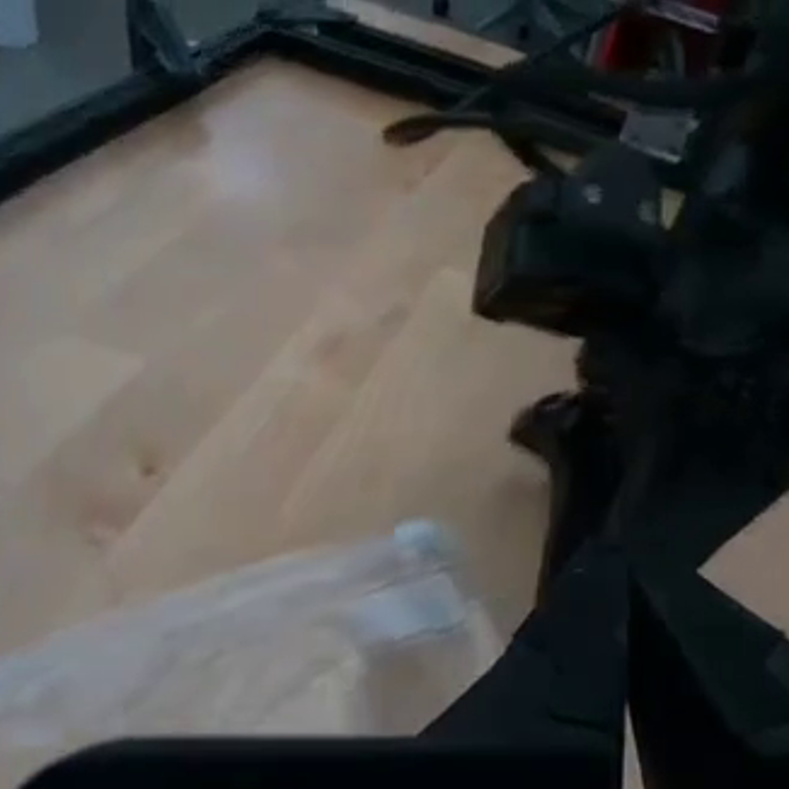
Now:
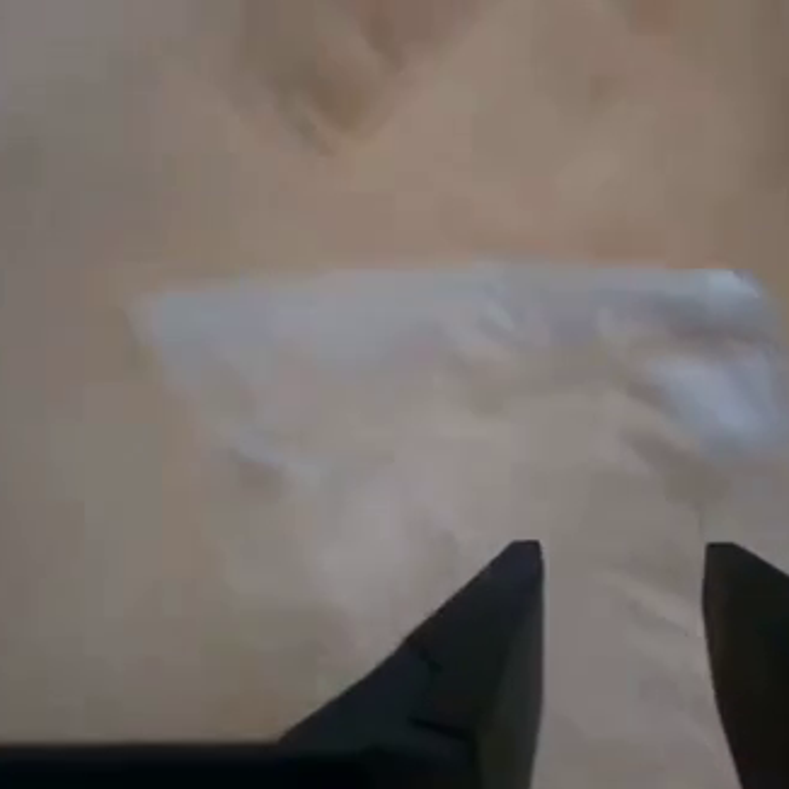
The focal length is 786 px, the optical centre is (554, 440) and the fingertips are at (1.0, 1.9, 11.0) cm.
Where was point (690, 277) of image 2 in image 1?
[386, 537]
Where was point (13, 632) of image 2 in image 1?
out of view
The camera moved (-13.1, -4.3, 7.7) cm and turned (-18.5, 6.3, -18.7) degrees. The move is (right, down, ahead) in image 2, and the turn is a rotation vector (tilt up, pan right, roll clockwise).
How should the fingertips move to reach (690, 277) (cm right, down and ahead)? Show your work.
In image 1: (386, 537)
Lens distortion: small
Corrected for the turn = (386, 537) rotated by (18.5, -6.3, 18.7) degrees = (308, 206)
Disparity in x = 308 - 690 = -382 px
Pixels from centre = 308 - 554 = -246 px
Depth = (focal length × move right - pixels from centre × move ahead) / disparity = (786 × (-13.1) - (-246) × 7.7) / (-382) = (-10296.6 - (-1894.2)) / (-382) = -8402.4 / (-382) = 22.0 cm
Right of the camera = (x - centre x) × depth / focal length = (690 - 554) × 22.0 / 786 = 3.8 cm
Down from the camera = (y - centre y) × depth / focal length = (277 - 440) × 22.0 / 786 = -4.6 cm
From the fingertips = (right, down, depth) - fingertips = (3.8, -4.6, 22.0) - (1.0, 1.9, 11.0) = (2.8, -6.5, 11.0) cm
If I closed now, would that point be between the fingertips? no
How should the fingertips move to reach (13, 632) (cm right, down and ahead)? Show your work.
In image 1: out of view, so can't triangulate
Estimated depth ≈ 11.6 cm
Right of the camera = (x - centre x) × depth / focal length = (13 - 554) × 11.6 / 786 = -8.0 cm
Down from the camera = (y - centre y) × depth / focal length = (632 - 440) × 11.6 / 786 = 2.8 cm
From the fingertips = (right, down, depth) - fingertips = (-8.0, 2.8, 11.6) - (1.0, 1.9, 11.0) = (-9.0, 0.9, 0.6) cm
If I closed now, would that point be between the fingertips? no
